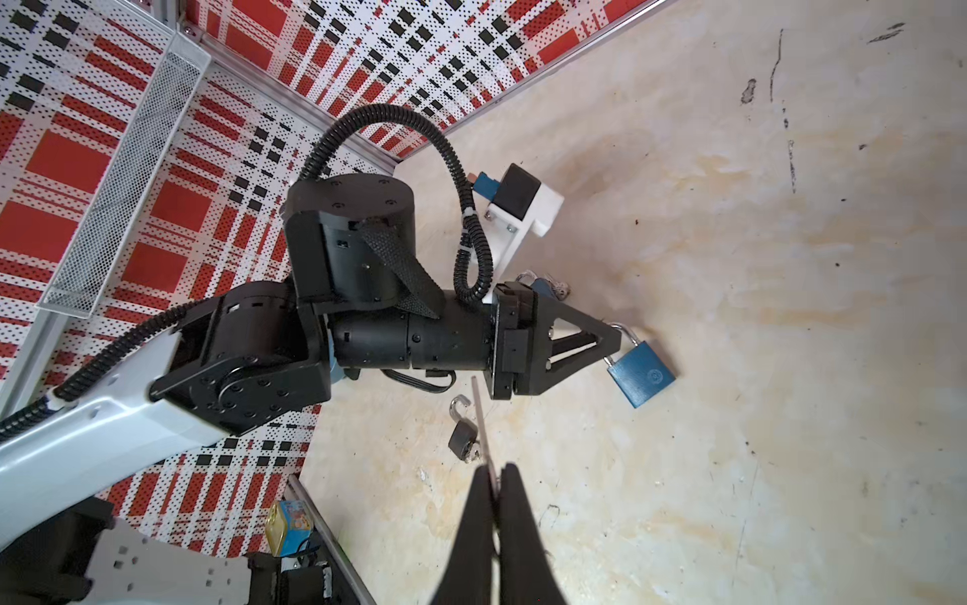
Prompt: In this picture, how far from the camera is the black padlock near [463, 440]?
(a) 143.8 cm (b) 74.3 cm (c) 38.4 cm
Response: c

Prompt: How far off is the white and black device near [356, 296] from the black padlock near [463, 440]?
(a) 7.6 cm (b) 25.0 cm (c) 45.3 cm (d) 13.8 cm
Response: b

